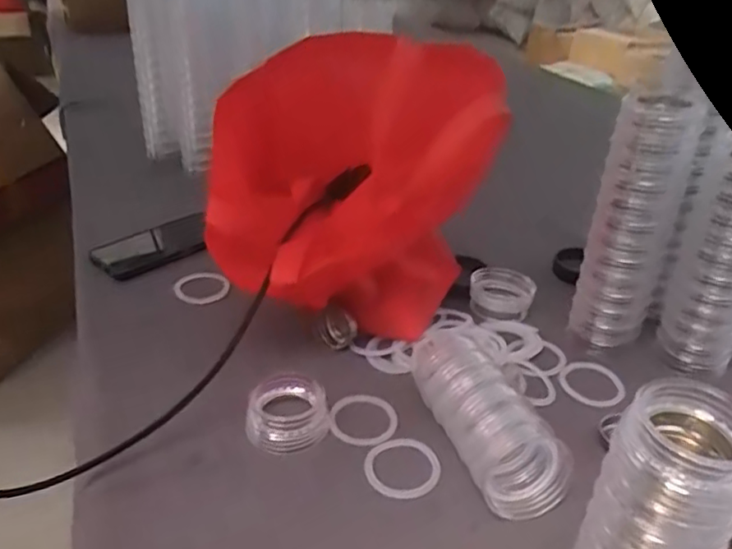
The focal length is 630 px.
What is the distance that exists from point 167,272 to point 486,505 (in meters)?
0.449

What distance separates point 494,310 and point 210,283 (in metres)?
0.317

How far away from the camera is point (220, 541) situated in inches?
16.67

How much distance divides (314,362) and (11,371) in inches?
50.34

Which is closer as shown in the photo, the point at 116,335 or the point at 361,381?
the point at 361,381

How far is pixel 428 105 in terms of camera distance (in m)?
0.586

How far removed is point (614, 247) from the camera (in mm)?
589

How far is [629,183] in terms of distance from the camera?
0.567 meters

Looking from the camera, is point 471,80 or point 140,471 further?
point 471,80

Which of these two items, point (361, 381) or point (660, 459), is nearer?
point (660, 459)

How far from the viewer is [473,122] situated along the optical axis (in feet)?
1.646

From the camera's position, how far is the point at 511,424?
17.90 inches

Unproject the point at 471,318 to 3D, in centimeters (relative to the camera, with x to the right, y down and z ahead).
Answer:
(10.8, 4.5, 64.3)

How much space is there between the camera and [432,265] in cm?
60.6

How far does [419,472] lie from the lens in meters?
0.483

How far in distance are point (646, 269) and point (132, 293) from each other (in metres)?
0.534

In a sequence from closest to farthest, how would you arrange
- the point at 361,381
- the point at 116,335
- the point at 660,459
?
the point at 660,459 < the point at 361,381 < the point at 116,335

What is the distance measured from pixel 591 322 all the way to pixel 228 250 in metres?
0.361

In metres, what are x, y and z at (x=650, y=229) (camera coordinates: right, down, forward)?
(0.259, -0.041, 0.572)

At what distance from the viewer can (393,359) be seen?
1.988 ft

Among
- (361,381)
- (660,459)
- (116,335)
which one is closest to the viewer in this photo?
(660,459)

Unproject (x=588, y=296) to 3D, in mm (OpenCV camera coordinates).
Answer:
(228, 22, 642)

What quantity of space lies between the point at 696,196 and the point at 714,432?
34.6cm
